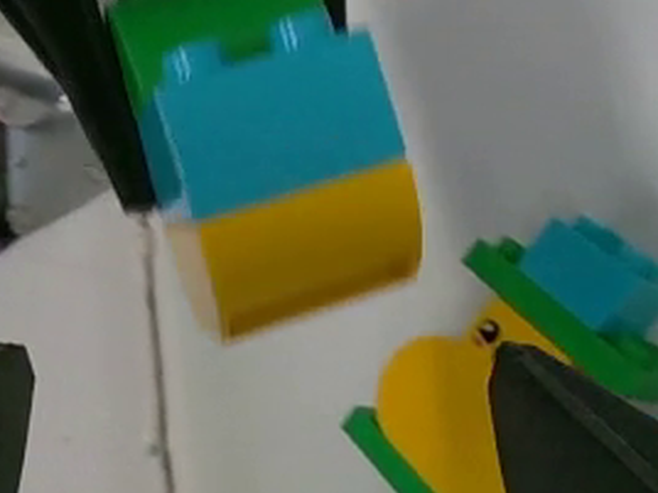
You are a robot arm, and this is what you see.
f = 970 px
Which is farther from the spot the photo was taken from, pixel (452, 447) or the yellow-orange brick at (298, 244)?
Pixel (452, 447).

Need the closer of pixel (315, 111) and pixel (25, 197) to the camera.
Pixel (315, 111).

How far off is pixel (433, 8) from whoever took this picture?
36.4 cm.

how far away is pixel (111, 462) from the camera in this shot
41.6 cm.

